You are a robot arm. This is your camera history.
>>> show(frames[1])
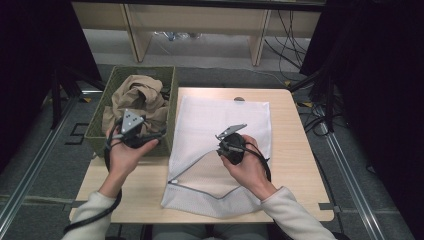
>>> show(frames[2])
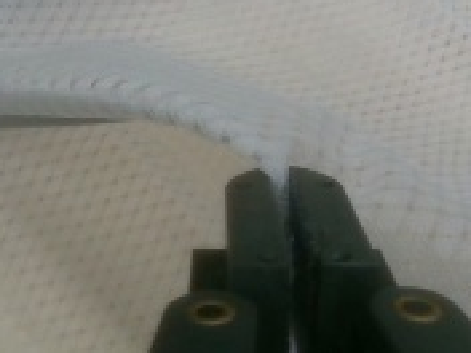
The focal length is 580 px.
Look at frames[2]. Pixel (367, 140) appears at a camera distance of 219 millimeters.
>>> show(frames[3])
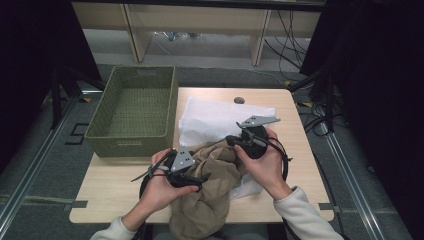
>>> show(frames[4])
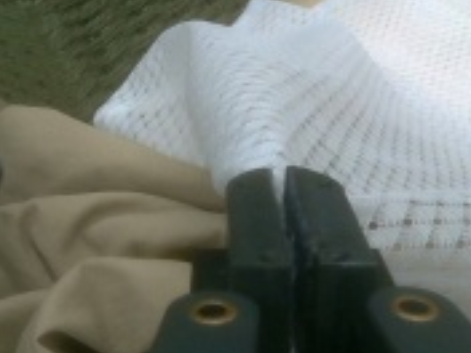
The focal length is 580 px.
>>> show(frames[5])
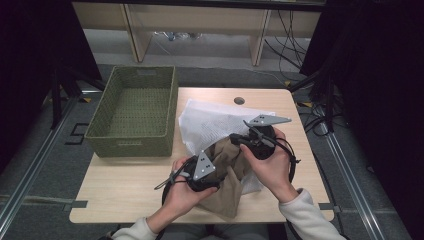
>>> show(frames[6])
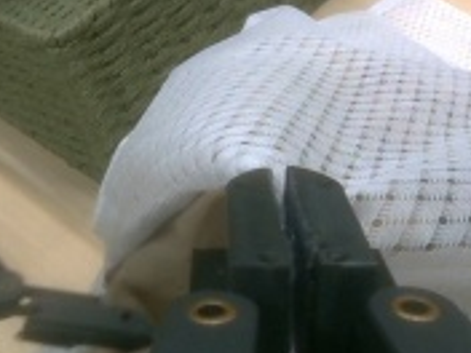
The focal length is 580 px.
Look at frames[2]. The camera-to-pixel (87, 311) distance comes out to 201 millimeters.
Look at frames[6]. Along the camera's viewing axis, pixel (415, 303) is 72 millimeters out.
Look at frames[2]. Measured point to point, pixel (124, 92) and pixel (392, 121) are 124 millimeters apart.
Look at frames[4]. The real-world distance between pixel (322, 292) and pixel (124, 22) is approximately 267 millimeters.
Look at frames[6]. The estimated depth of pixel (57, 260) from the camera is 343 millimeters.
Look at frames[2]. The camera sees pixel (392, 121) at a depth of 234 millimeters.
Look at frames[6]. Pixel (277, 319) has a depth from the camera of 79 millimeters.
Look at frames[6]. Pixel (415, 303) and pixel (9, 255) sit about 319 millimeters from each other.
